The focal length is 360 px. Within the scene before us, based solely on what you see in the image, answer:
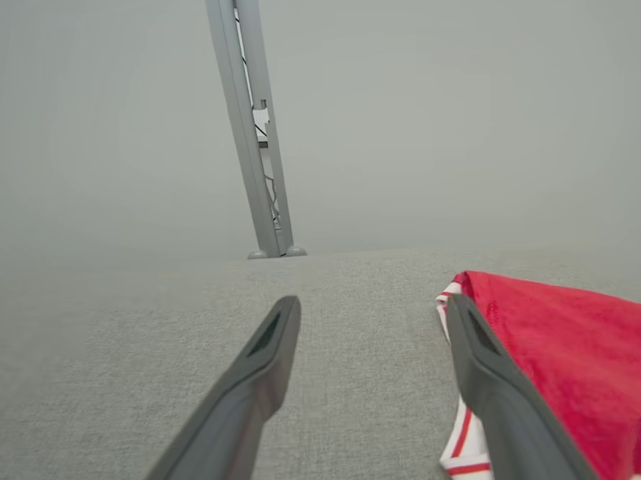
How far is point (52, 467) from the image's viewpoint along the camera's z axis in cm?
19.3

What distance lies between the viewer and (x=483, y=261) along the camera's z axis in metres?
0.367

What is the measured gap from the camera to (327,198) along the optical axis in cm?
69.3

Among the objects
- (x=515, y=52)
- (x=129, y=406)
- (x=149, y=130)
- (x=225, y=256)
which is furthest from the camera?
(x=225, y=256)

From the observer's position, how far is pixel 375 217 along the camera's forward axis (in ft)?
2.305

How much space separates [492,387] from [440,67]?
62.0 centimetres

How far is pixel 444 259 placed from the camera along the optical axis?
37.7 cm

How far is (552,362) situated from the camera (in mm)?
178

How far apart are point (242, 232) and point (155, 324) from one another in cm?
42.2

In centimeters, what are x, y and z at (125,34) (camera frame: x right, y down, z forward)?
(-28.3, -29.9, 59.2)

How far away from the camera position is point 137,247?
2.407 ft

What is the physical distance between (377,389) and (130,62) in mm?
618

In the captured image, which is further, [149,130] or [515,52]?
[149,130]

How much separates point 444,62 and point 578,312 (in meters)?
0.495

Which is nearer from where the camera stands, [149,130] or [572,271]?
[572,271]

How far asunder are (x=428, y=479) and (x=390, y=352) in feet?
0.300

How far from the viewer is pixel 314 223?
71.6cm

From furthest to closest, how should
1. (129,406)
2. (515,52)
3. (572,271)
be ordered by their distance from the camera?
(515,52) → (572,271) → (129,406)

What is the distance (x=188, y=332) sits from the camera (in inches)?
11.42

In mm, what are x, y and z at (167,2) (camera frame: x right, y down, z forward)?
(-216, -337, 572)

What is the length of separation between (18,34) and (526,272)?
768mm

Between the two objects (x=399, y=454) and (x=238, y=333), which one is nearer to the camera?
(x=399, y=454)

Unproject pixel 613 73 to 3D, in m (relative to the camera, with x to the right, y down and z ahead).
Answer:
(0.483, -0.279, 0.561)
